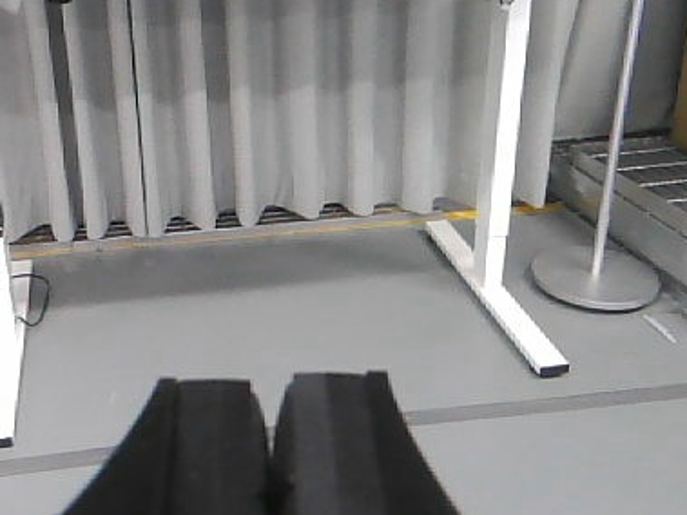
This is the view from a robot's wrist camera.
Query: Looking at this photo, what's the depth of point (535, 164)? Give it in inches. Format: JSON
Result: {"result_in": 94.8}
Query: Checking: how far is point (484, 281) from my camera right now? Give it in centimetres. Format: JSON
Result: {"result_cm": 202.6}
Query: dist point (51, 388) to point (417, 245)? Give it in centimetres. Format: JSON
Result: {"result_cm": 99.1}
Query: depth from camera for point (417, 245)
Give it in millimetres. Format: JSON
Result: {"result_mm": 2283}
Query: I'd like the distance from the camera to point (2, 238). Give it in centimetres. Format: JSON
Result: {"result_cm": 167.7}
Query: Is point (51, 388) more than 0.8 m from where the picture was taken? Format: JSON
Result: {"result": true}
